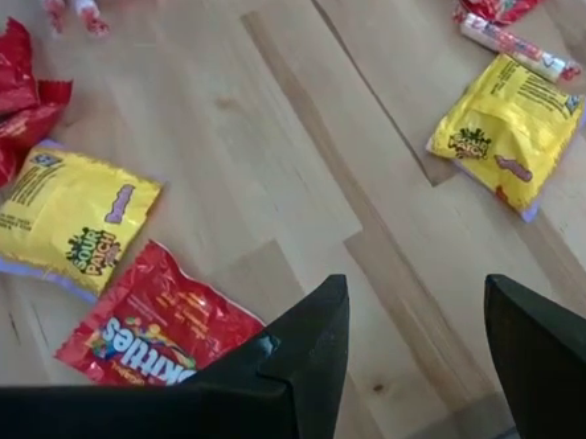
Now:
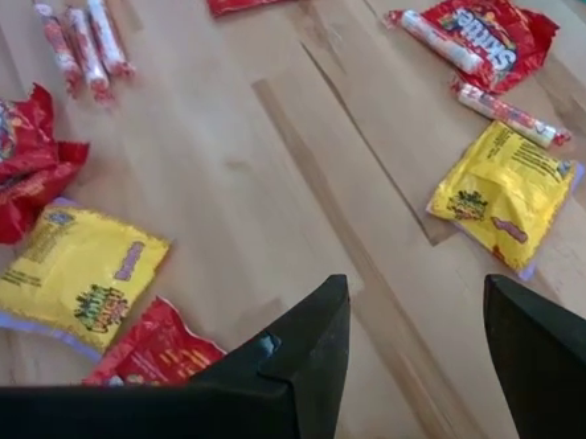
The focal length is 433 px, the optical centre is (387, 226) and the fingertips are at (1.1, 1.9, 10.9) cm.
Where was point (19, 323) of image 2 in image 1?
[12, 266]
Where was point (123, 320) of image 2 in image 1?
[117, 263]
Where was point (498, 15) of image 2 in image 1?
out of view
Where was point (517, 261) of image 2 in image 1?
[521, 201]
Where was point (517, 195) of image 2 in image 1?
[522, 131]
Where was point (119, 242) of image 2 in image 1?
[109, 185]
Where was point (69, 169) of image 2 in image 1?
[52, 110]
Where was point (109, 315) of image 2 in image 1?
[102, 258]
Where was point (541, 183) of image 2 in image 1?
[548, 119]
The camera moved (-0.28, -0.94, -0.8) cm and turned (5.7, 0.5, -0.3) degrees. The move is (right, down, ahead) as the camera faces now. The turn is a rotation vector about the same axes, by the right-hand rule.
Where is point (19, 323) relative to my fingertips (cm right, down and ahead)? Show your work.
Match in image 1: (12, 266)
Lens distortion: small
Corrected for the turn = (12, 266) rotated by (-5.7, -0.5, 0.3) degrees = (0, 308)
Shift in x = 0 - 19 = -19 px
Pixels from centre = 0 - 387 = -387 px
Depth = (focal length · move right - pixels from centre · move ahead) / shift = (433 · (-0.28) - (-387) · (-0.8)) / (-19) = (-121.24 - 309.6) / (-19) = -430.84 / (-19) = 22.7 cm
Right of the camera ≈ -19.6 cm
Down from the camera ≈ 5.2 cm
Offset = (right, down, depth) - fingertips = (-19.6, 5.2, 22.7) - (1.1, 1.9, 10.9) = (-20.7, 3.3, 11.8) cm
Between the fingers? no
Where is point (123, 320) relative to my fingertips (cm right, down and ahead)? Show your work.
Match in image 1: (117, 263)
Lens distortion: small
Corrected for the turn = (117, 263) rotated by (-5.7, -0.5, 0.3) degrees = (108, 306)
Shift in x = 108 - 123 = -15 px
Pixels from centre = 108 - 387 = -279 px
Depth = (focal length · move right - pixels from centre · move ahead) / shift = (433 · (-0.28) - (-279) · (-0.8)) / (-15) = (-121.24 - 223.2) / (-15) = -344.44 / (-15) = 23.0 cm
Right of the camera ≈ -14.2 cm
Down from the camera ≈ 5.1 cm
Offset = (right, down, depth) - fingertips = (-14.2, 5.1, 23.0) - (1.1, 1.9, 10.9) = (-15.3, 3.2, 12.1) cm
Between the fingers? no
